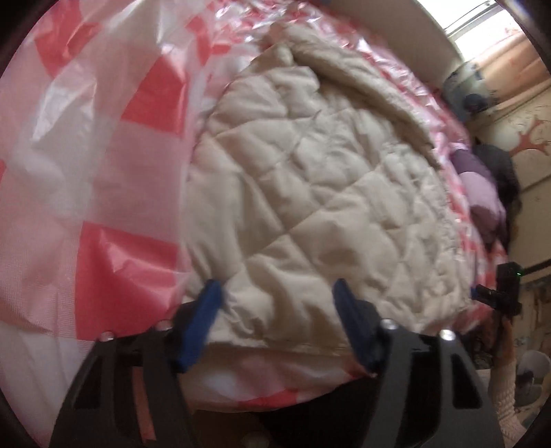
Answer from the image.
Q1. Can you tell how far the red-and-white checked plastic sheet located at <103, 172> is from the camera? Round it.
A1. 3 in.

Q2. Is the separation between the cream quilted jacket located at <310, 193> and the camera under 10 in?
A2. Yep.

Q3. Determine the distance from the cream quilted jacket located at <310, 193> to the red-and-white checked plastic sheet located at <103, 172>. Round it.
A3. 5 in.

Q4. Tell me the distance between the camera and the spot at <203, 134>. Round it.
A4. 6 in.

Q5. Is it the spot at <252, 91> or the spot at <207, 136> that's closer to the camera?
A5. The spot at <207, 136>.

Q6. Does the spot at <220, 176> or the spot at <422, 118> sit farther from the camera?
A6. The spot at <422, 118>.

